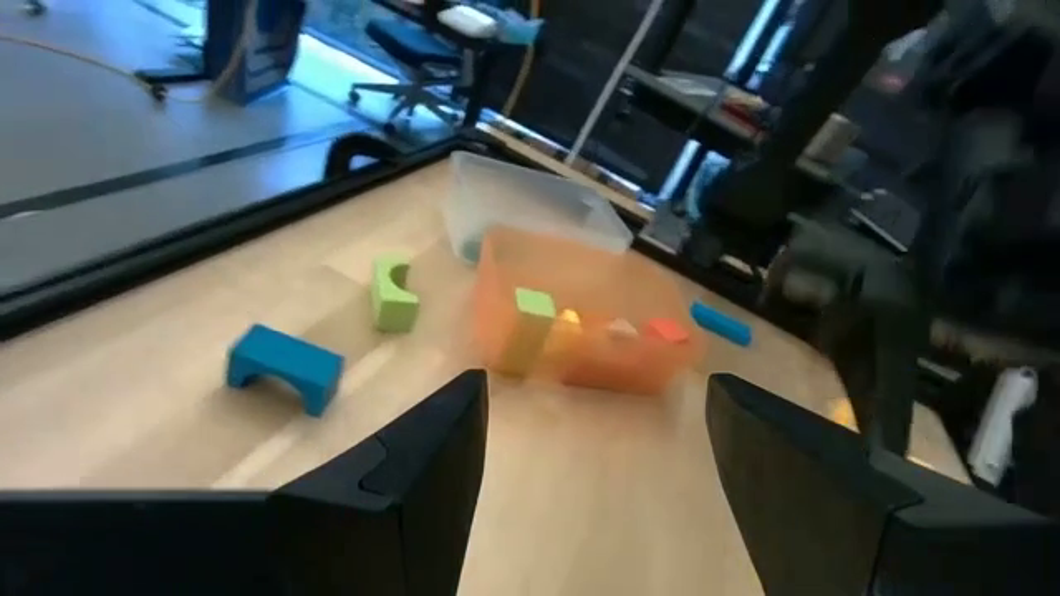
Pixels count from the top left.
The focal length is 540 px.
Input: Would the green block at column 393, row 293 go between two walls 2.3 centimetres apart?
Output: no
Input: Distance of the blue arched block at column 285, row 365 from the lens, in centimetres?
Output: about 32.0 centimetres
Input: the depth at the orange tray, in centimetres?
Output: about 40.7 centimetres
